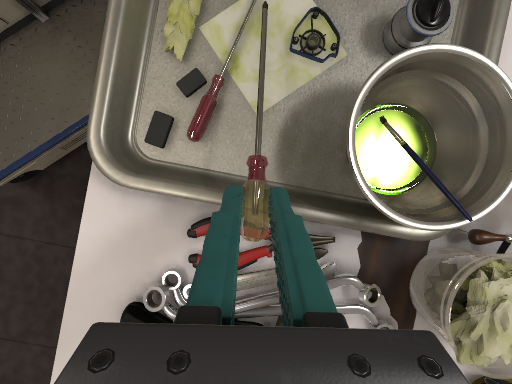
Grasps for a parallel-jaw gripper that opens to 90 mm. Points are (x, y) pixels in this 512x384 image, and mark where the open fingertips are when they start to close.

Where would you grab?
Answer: [[154, 153], [168, 108]]

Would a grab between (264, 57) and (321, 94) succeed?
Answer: No

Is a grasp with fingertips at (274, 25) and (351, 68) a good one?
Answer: Yes

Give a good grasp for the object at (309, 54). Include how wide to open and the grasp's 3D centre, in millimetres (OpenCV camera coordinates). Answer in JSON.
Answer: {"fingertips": [[288, 20], [344, 61]], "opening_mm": 62, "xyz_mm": [55, -137, 229]}

